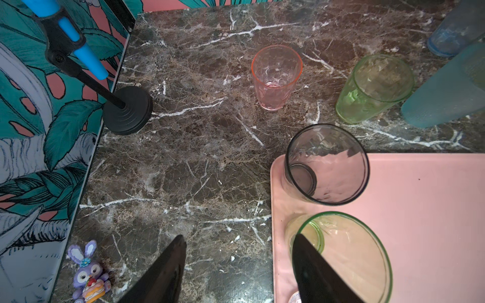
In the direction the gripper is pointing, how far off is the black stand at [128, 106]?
That'd be 32.1 centimeters.
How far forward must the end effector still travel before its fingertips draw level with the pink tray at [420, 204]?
Close to 14.4 centimeters.
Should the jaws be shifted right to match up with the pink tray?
Yes
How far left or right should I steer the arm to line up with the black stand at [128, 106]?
About 23.8 centimeters to the left.
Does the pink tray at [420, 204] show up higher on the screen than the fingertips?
Yes.
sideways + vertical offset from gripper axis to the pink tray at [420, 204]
It's 30.1 centimeters to the right and 11.6 centimeters down in the gripper's frame.
